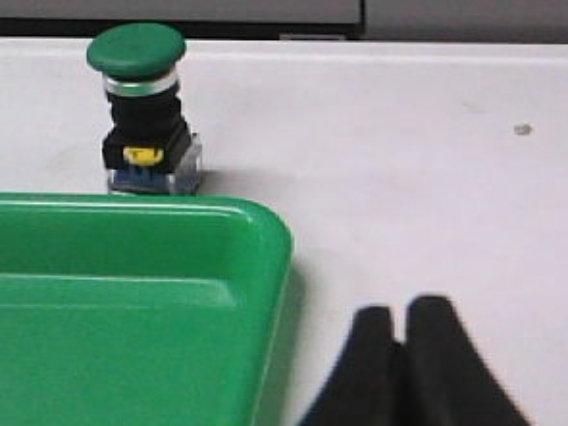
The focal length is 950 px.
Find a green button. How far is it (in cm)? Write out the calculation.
Position in the image: (128, 51)
Edges: (87, 51), (183, 51)
Size in pixels = 183 - 87 = 96 px
Actual size ≈ 3.7 cm
Depth = focal length · actual size / size in pixels = 950 · 3.7 / 96 = 36.6 cm
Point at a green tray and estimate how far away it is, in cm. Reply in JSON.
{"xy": [25, 372], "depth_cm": 33.0}
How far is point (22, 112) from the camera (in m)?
0.48
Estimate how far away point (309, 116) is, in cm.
47.8
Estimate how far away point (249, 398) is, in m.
0.29
